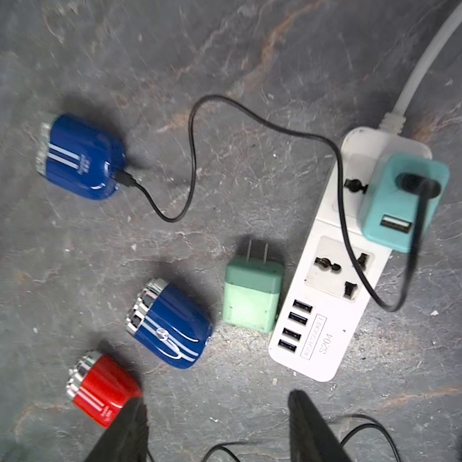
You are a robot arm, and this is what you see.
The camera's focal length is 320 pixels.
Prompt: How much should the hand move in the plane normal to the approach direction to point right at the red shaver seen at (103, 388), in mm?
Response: To center the red shaver seen at (103, 388) on the tool axis, the gripper moves 107 millimeters left and 159 millimeters down.

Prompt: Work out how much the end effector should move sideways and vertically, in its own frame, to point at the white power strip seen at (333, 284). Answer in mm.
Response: Aligning the claw with the white power strip seen at (333, 284) in gripper coordinates takes 78 millimeters right and 28 millimeters down.

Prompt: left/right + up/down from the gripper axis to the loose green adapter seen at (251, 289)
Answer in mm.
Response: To line the gripper up with the loose green adapter seen at (251, 289) in its own frame, it should move 26 millimeters right and 43 millimeters down.

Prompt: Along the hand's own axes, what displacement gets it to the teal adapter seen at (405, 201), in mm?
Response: The hand-frame displacement from the fingertips to the teal adapter seen at (405, 201) is 87 millimeters right, 40 millimeters up and 77 millimeters forward.

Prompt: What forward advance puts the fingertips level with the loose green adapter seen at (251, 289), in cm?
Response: 13.2 centimeters more.

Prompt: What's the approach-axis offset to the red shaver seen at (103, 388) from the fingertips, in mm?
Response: Looks like 146 millimeters.

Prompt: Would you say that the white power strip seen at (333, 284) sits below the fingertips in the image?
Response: No.

